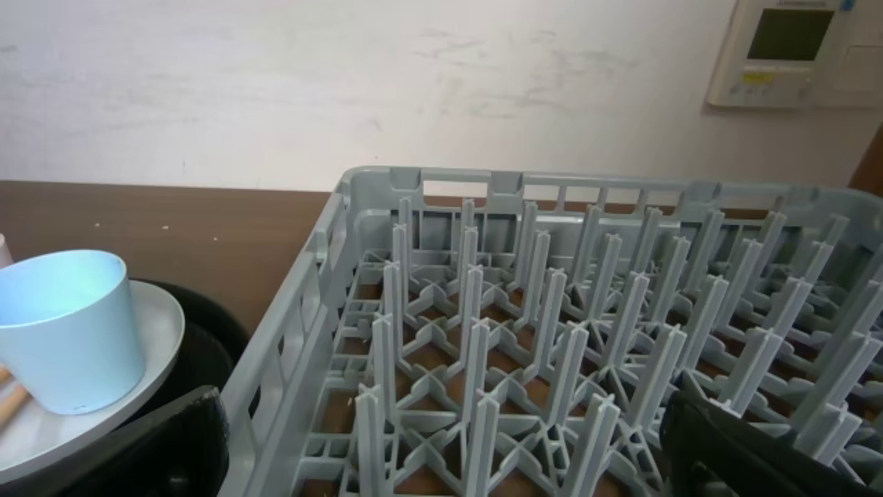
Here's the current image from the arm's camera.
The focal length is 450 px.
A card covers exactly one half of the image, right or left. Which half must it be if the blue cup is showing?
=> right
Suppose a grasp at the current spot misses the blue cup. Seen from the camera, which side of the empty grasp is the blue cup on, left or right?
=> left
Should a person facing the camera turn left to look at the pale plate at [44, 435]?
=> no
